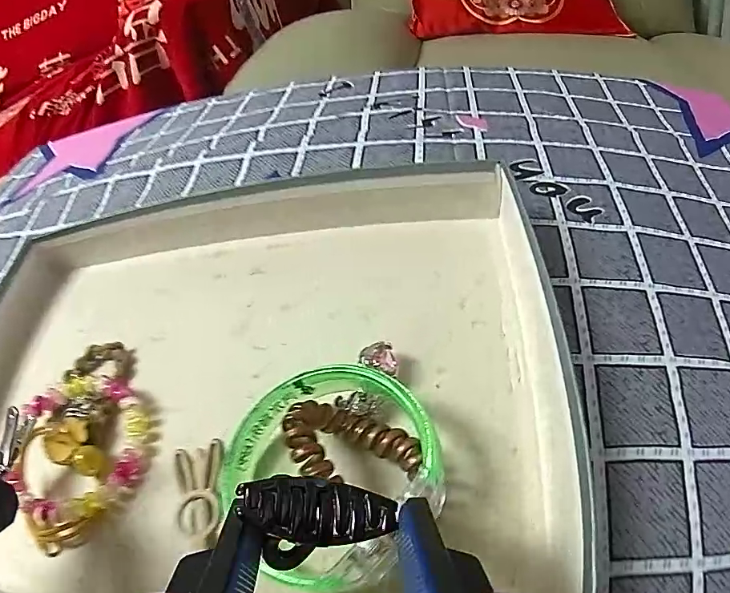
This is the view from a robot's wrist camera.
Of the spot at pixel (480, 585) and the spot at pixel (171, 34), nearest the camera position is the spot at pixel (480, 585).
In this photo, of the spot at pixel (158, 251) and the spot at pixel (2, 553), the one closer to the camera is the spot at pixel (2, 553).
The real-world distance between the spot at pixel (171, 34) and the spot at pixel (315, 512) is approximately 832mm.
